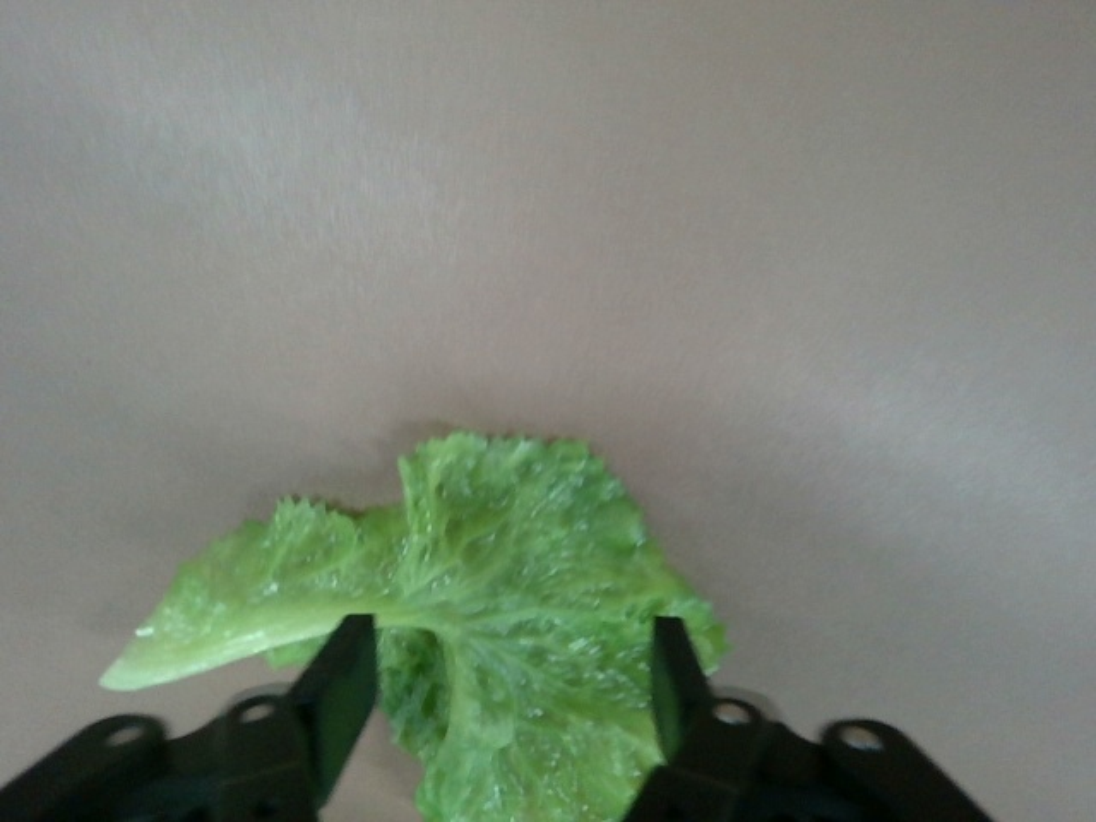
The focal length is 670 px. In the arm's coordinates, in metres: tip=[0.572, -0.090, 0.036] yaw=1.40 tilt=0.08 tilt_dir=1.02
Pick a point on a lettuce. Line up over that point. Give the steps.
Lettuce: pixel (516, 581)
Where the gripper would land: (511, 622)
Error right in the picture ~ 0.002 m
Error up in the picture ~ 0.012 m
Picture right, in the arm's axes = (cos(yaw), sin(yaw)) = (cos(1.40), sin(1.40)) = (0.170, 0.985)
Picture up, in the arm's axes = (-sin(yaw), cos(yaw)) = (-0.985, 0.170)
Move = error right * picture right + error up * picture up = 0.002 * (0.170, 0.985) + 0.012 * (-0.985, 0.170) = (-0.011, 0.004) m
Target = tip + move = (0.572, -0.090) + (-0.011, 0.004) = (0.561, -0.086) m
Length of the move = sqrt((-0.011)**2 + 0.004**2) = 0.012 m
Lined up already (within 0.02 m)? 0.012 < 0.02, so yes
